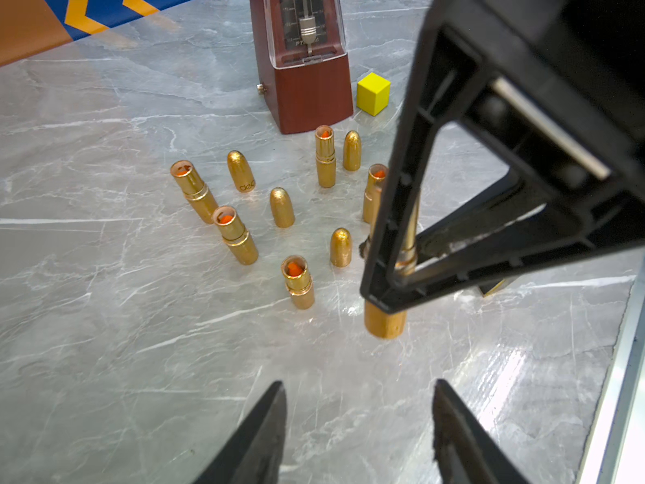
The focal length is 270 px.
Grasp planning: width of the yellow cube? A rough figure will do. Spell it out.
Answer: four centimetres
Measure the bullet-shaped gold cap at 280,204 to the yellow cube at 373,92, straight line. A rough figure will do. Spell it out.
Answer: eighteen centimetres
